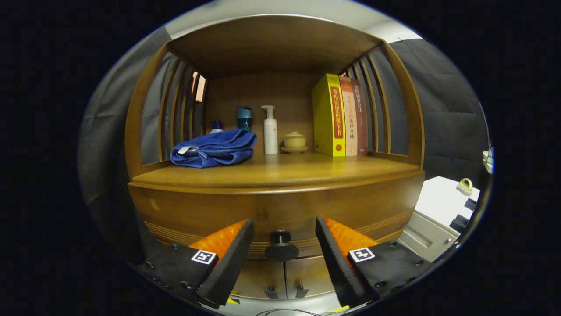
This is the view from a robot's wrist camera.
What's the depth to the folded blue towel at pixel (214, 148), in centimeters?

25.4 centimeters

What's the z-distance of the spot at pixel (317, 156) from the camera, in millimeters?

374 millimeters

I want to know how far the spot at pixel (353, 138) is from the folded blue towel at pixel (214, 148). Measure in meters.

0.348 meters

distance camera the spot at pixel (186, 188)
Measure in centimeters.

14.8 centimeters

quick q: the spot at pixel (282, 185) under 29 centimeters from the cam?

Yes

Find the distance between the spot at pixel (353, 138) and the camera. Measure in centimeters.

36.2 centimeters

